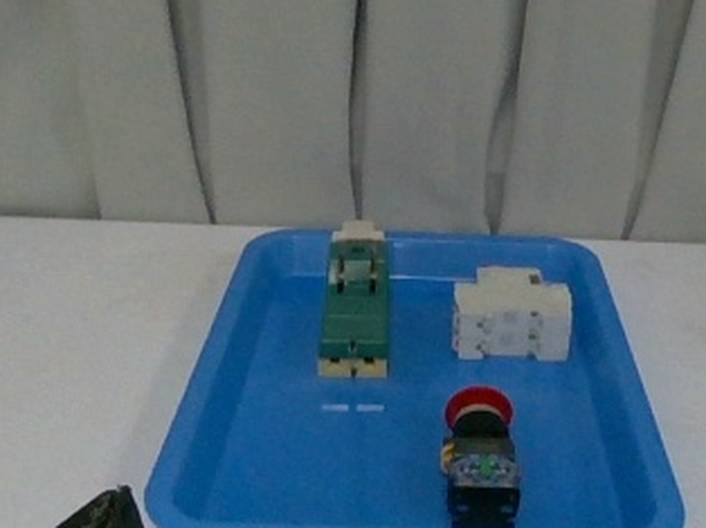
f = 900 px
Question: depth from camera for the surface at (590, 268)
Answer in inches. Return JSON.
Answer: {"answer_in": 24.9}

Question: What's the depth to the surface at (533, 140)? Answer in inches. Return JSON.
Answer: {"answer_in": 27.3}

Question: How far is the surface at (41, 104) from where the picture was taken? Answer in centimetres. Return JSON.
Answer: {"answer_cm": 73.2}

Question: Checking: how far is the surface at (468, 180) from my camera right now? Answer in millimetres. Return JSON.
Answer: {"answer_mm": 720}

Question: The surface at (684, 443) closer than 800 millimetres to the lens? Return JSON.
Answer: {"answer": true}

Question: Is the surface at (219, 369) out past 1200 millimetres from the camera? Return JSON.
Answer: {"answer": false}

